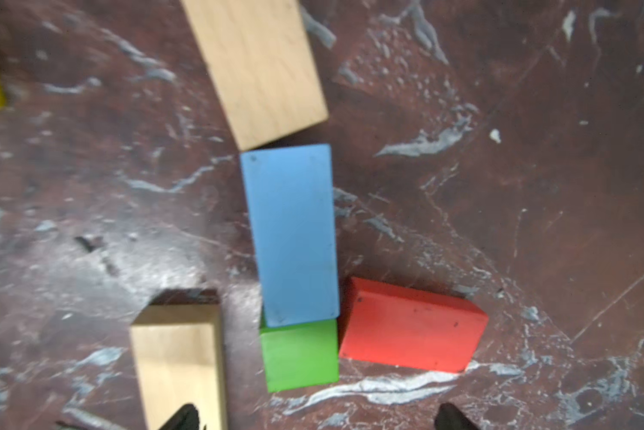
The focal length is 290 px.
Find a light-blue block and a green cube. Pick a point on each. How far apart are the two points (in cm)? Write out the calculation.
Light-blue block: at (287, 176), depth ≈ 9.4 cm
Green cube: at (298, 347), depth ≈ 11.6 cm
Gap across the image ≈ 5.9 cm
Depth gap = 11.6 - 9.4 = 2.2 cm
Straight-line distance = √(gap across the image² + depth gap²) = √(5.9² + 2.2²) = 6.3 cm
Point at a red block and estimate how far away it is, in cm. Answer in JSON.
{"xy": [401, 326], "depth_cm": 11.9}
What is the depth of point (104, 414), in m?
0.13
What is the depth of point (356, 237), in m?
0.12
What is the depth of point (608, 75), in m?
0.11
